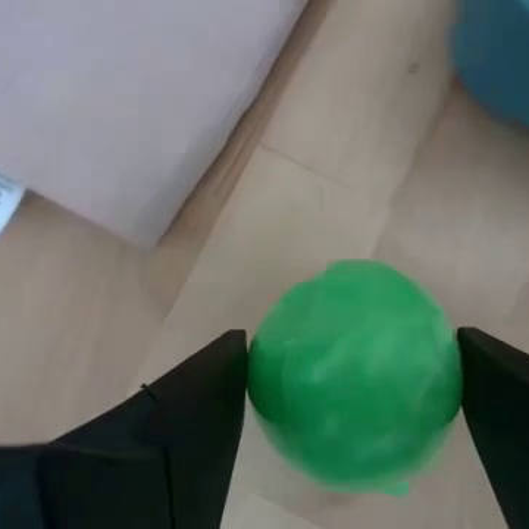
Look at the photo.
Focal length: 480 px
Query: width check, the green ball vs 5 centimeters: is it wider
Result: nope
Query: What's the depth of the green ball in this frame? Tell me briefly.
Result: Depth: 7.8 centimeters.
